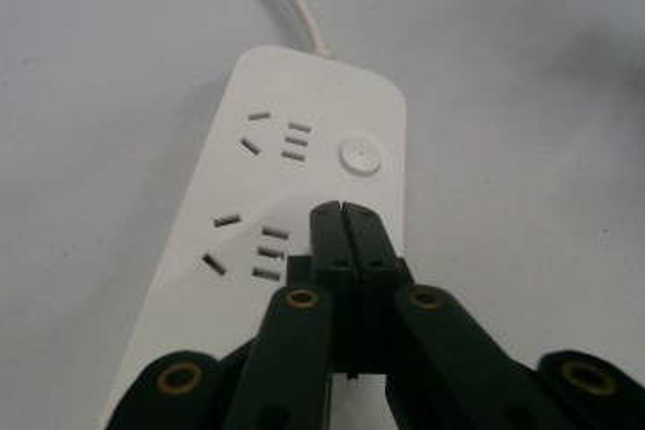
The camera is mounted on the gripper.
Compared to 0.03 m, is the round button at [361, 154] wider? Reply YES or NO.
NO
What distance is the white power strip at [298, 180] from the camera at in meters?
0.123
